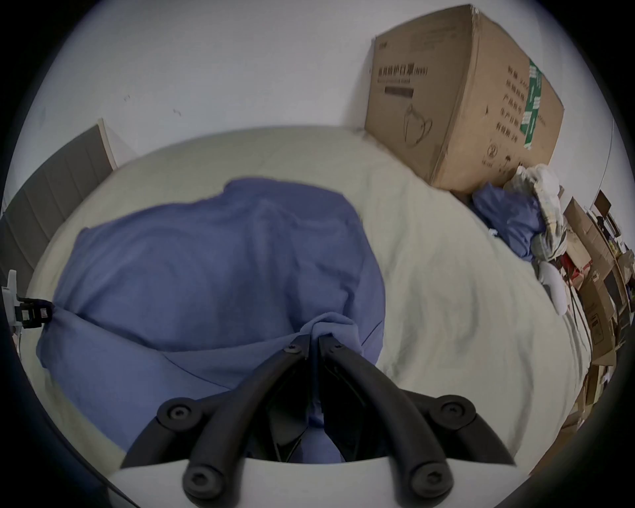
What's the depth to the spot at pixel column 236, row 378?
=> 11.0 centimeters
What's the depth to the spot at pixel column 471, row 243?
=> 24.1 centimeters
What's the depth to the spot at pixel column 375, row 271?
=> 18.0 centimeters
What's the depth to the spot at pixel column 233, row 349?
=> 12.5 centimeters
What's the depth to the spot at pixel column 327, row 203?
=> 25.2 centimeters
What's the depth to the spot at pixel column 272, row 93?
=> 61.7 centimeters
